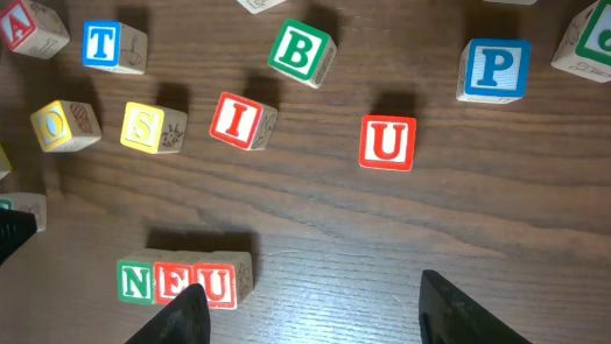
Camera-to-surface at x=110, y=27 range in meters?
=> 0.25 m from the camera.
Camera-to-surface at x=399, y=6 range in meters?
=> 0.24 m from the camera.
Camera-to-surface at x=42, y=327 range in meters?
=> 0.33 m from the camera.
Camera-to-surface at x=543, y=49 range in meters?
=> 0.22 m from the camera.
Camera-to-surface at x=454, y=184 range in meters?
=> 0.24 m from the camera.
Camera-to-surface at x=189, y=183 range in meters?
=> 0.28 m from the camera.
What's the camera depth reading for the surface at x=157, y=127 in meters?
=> I'd say 0.25 m.
